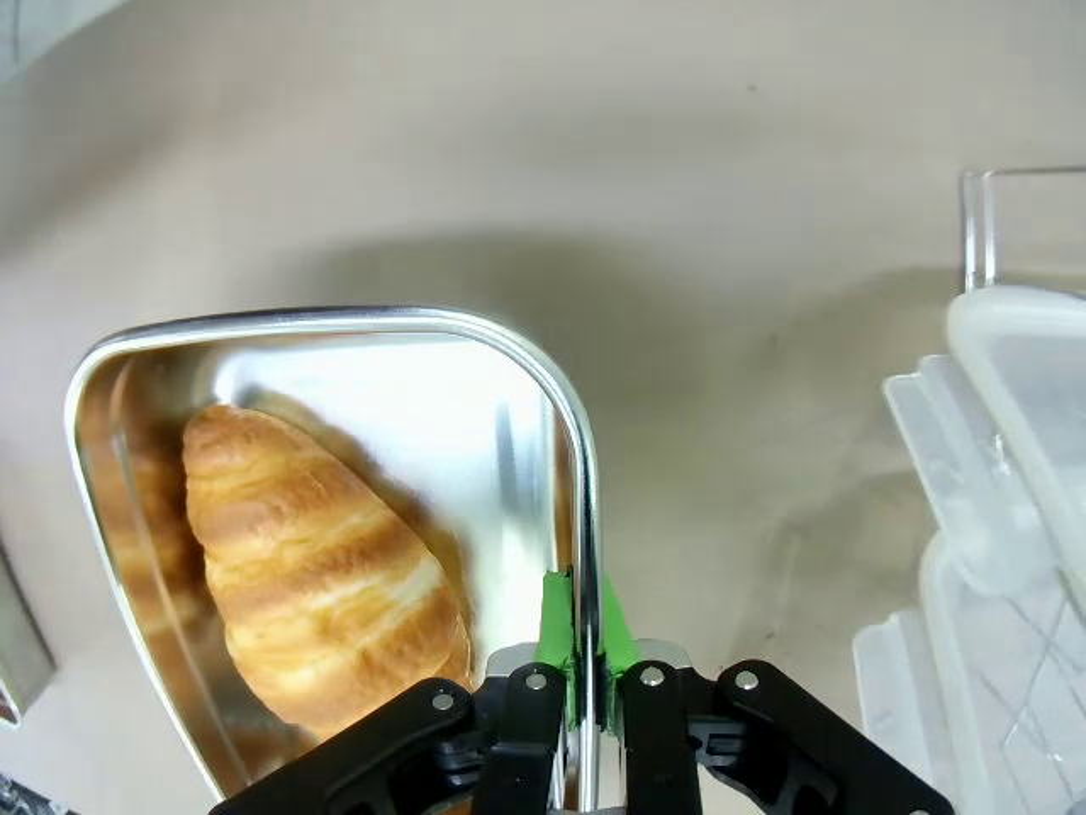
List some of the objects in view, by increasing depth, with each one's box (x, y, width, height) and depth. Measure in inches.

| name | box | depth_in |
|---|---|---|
| clear plastic lid | [949, 285, 137, 313] | 5.2 |
| croissant | [183, 406, 287, 333] | 6.4 |
| metal wire rack | [960, 165, 126, 127] | 6.9 |

